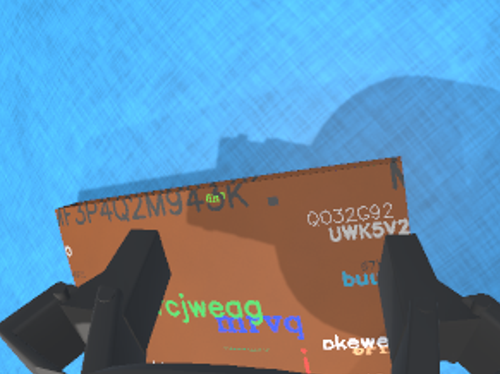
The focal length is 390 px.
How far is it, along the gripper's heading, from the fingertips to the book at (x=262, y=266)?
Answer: 2.1 centimeters
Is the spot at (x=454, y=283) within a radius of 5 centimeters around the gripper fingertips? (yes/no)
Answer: no
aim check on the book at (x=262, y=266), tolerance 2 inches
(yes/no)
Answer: yes
